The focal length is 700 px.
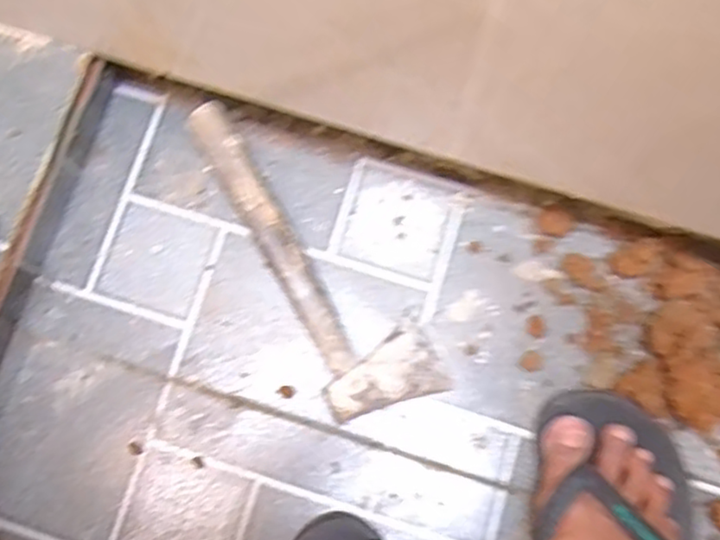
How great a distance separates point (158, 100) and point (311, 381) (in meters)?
0.305

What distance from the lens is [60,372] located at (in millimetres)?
602

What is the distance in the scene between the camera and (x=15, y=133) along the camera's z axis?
23.24 inches

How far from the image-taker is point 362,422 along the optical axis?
0.610m

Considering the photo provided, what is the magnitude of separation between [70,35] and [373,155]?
0.295 m

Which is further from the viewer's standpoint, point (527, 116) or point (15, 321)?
point (15, 321)

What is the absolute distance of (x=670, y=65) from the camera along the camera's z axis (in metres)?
0.357

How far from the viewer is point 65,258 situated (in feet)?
2.055

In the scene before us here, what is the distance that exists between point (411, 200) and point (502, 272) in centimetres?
10.5

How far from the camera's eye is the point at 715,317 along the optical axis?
2.017ft

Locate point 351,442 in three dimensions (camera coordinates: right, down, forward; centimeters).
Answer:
(-0.8, 14.9, 60.1)

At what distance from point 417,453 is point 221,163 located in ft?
1.015

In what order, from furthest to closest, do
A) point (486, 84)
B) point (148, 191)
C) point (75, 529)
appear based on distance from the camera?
point (148, 191), point (75, 529), point (486, 84)

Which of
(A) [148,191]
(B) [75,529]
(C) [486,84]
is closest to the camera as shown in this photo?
(C) [486,84]

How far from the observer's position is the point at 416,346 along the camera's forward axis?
1.990 ft

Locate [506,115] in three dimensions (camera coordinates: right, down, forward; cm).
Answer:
(9.9, -10.4, 47.5)

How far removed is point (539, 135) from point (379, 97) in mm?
198

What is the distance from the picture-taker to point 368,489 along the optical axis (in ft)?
1.943

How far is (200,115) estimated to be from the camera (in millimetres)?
622

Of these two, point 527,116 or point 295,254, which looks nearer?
point 527,116

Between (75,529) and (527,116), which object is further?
(75,529)

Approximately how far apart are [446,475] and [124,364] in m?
0.295

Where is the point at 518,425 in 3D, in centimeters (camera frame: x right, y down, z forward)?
(13.5, 13.4, 60.4)
